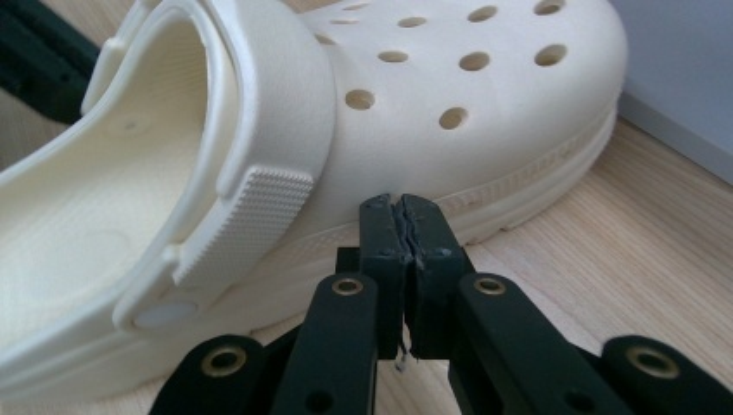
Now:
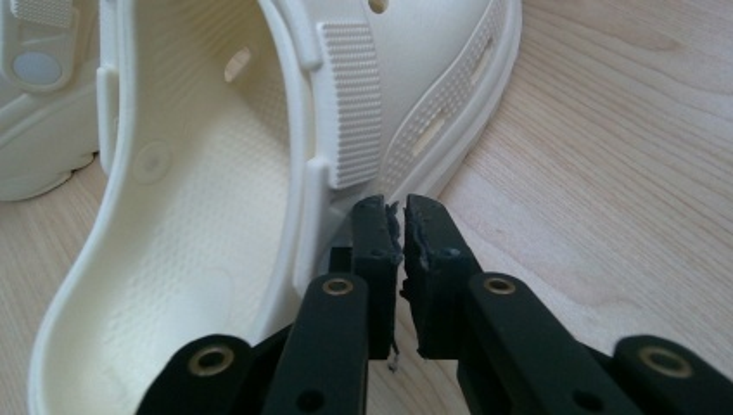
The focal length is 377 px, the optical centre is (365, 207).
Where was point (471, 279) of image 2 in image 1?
on the gripper
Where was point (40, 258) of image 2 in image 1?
out of view
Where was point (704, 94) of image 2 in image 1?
out of view
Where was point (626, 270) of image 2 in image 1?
out of view
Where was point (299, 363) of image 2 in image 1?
on the gripper
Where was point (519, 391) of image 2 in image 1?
on the gripper
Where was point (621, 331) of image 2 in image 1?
out of view
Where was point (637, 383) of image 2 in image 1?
on the gripper
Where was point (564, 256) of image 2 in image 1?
out of view
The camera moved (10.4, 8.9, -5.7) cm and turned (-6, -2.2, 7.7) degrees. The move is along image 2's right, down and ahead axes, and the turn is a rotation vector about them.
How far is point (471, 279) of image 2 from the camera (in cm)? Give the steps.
Same point in image 1: it moves with the camera, so can't triangulate
Depth by eye ≈ 7.2 cm
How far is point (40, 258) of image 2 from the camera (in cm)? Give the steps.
Same point in image 1: out of view, so can't triangulate
Depth by eye ≈ 19.6 cm
